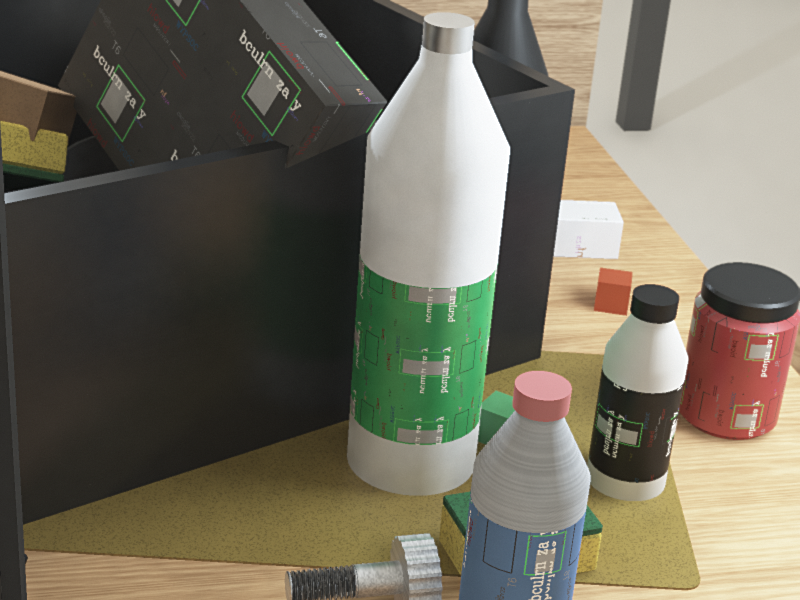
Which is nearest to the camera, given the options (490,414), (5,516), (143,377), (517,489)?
(5,516)

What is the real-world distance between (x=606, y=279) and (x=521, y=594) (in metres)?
0.475

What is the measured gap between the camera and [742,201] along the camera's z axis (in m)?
3.023

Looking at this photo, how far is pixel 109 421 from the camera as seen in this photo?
3.154ft

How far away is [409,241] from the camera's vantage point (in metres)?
0.928

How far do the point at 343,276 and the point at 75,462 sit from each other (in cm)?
21.4

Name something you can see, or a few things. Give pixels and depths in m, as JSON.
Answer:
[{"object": "jar", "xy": [740, 350], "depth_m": 1.064}, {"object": "bolt", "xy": [377, 579], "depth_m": 0.887}]

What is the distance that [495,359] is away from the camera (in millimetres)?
1156

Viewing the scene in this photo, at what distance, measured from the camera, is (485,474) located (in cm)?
81.5

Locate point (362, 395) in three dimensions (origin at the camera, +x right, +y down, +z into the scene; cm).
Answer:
(-2.4, 6.2, 99.9)

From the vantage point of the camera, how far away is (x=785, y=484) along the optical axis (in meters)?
1.058

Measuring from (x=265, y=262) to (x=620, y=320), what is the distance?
1.257 ft

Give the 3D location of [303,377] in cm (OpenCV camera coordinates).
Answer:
(-6.6, 5.3, 104.5)

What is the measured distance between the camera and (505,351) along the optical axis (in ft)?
3.802

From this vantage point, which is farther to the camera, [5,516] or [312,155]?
[312,155]

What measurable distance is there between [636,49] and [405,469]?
2367 mm

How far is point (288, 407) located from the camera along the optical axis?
104.9 centimetres

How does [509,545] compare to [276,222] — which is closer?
[509,545]
